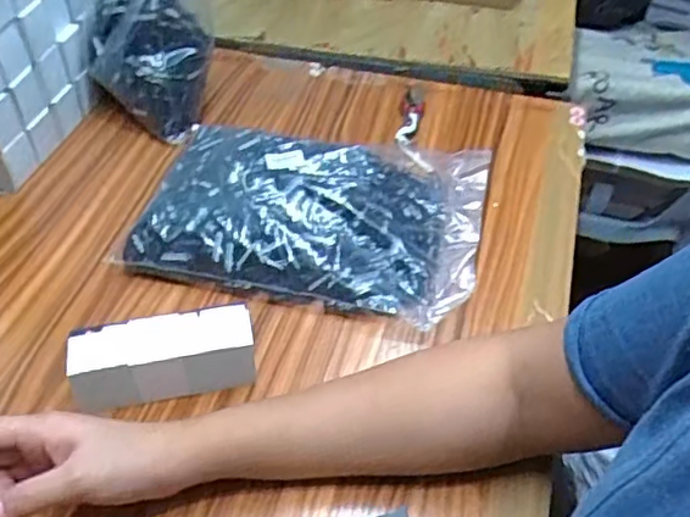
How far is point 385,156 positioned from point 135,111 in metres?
0.26

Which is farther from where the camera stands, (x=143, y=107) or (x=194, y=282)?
(x=143, y=107)

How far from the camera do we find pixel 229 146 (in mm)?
613

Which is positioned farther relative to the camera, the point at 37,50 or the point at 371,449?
the point at 37,50

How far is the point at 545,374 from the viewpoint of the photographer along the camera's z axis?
41.8 centimetres

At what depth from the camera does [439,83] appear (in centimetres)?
78.2

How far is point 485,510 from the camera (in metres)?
0.44

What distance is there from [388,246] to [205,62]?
299 millimetres

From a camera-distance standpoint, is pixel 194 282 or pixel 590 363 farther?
pixel 194 282

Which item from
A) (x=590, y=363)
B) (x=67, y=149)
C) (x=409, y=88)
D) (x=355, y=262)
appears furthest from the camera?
(x=409, y=88)

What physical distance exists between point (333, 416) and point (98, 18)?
1.606ft

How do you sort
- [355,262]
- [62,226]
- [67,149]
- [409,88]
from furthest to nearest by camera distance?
[409,88] → [67,149] → [62,226] → [355,262]

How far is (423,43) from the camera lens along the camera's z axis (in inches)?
33.20

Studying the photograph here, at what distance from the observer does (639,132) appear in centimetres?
109.9

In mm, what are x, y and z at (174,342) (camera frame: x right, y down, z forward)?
(-115, 56, 478)

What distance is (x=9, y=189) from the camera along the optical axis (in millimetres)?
662

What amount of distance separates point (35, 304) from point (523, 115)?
0.51 m

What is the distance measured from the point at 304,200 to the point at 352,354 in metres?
0.13

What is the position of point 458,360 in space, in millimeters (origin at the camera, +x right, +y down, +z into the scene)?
(71, 63, 438)

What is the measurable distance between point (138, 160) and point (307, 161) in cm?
19.6

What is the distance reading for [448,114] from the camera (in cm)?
74.7

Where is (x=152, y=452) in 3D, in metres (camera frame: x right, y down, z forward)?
(-0.110, 0.112, 0.407)

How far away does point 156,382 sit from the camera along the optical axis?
0.48 metres
